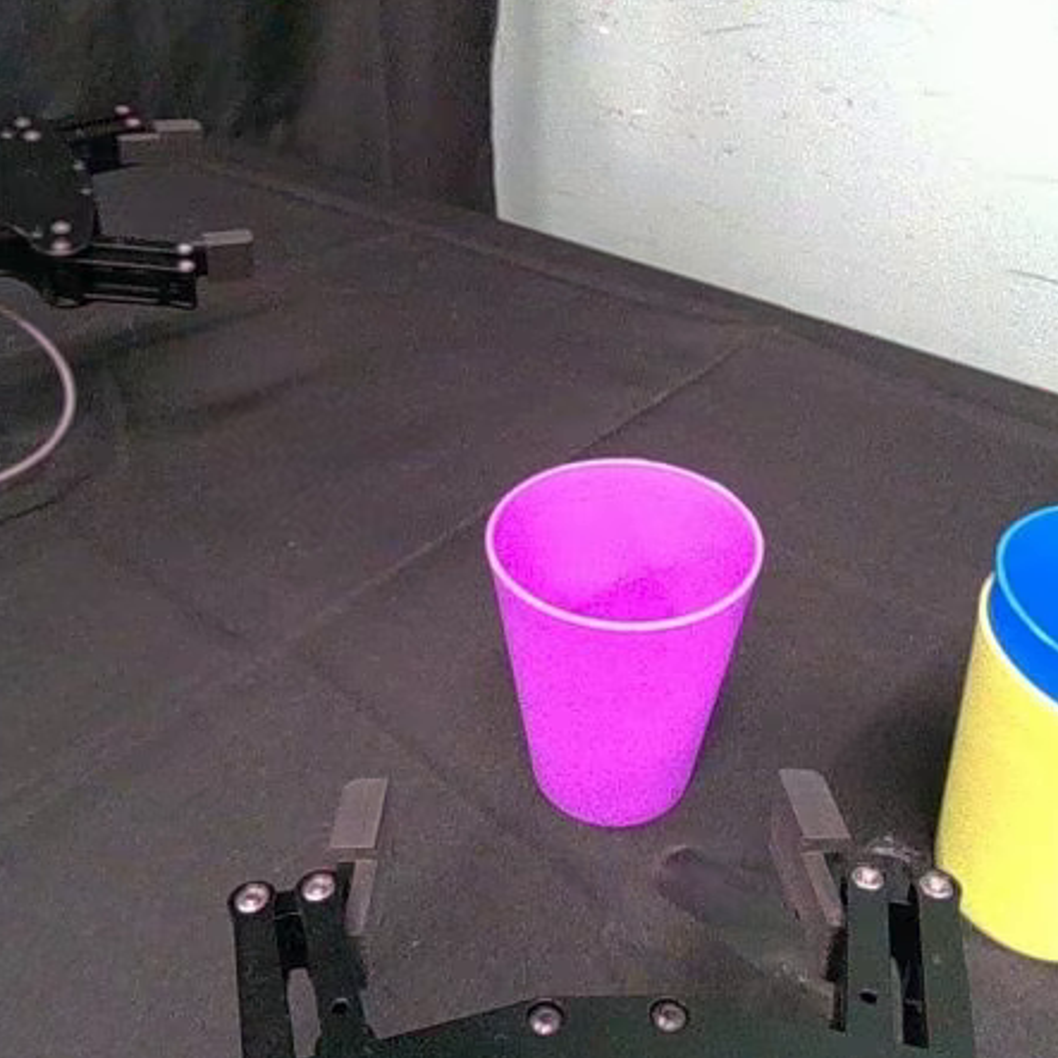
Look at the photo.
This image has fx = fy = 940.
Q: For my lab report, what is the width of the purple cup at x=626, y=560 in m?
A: 0.055
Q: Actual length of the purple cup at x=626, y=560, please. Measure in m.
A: 0.092
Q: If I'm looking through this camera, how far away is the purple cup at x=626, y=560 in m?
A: 0.257
